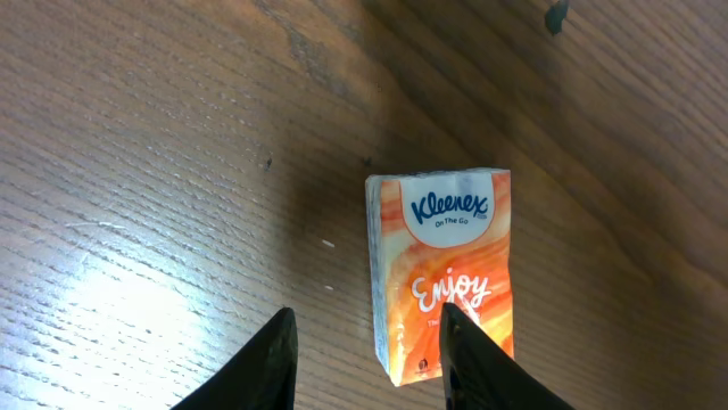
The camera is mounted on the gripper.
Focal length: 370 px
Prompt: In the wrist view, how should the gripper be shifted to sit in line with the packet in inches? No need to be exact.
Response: right 1; up 1

